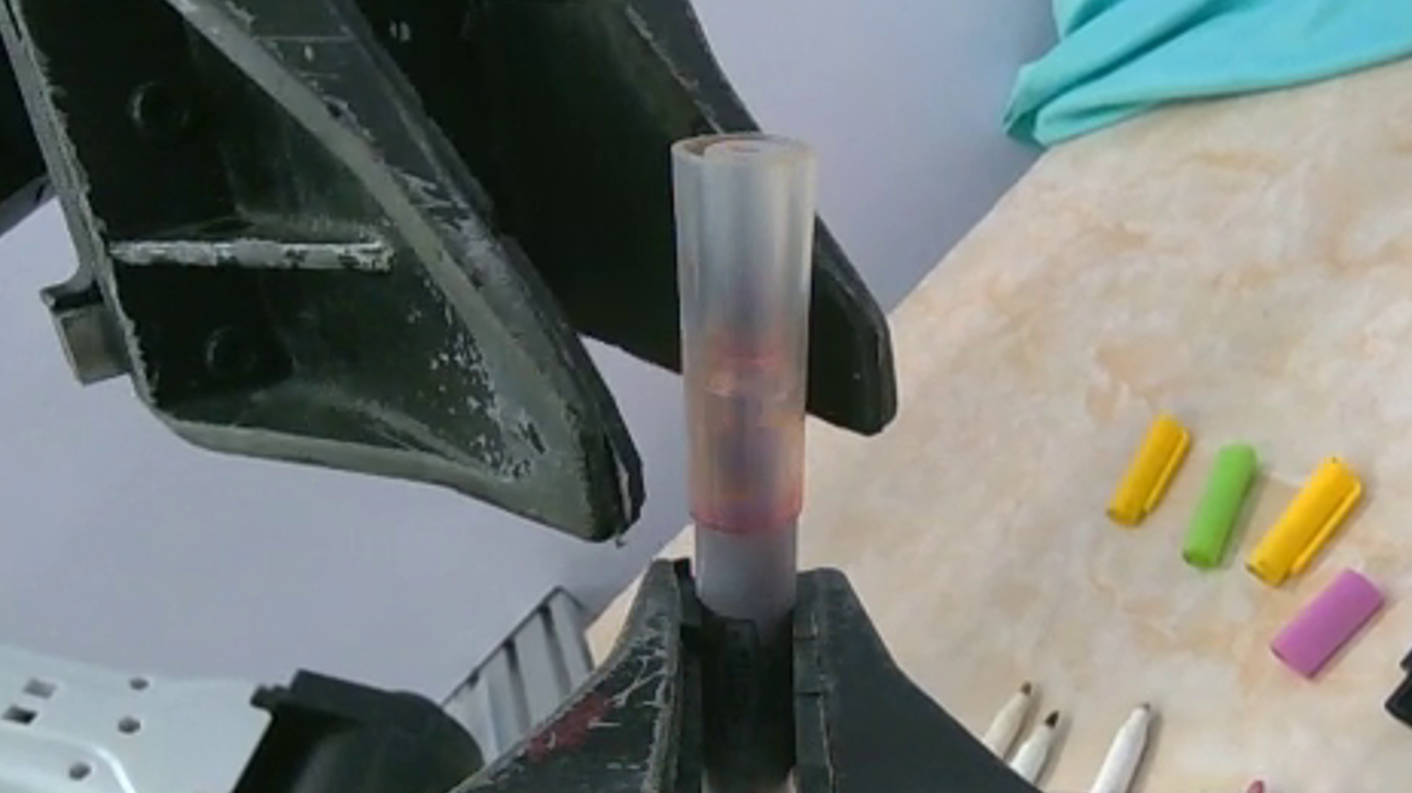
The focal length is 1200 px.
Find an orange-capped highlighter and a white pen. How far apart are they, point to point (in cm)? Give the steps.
Orange-capped highlighter: at (1331, 495), depth ≈ 34.2 cm
White pen: at (1126, 748), depth ≈ 33.5 cm
Difference across the image ≈ 9.3 cm
Depth difference = 34.2 - 33.5 = 0.7 cm
Total distance = √(difference across the image² + depth difference²) = √(9.3² + 0.7²) = 9.3 cm
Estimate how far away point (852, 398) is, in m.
0.12
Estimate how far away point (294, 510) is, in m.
0.66
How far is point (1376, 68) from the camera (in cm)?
48.9
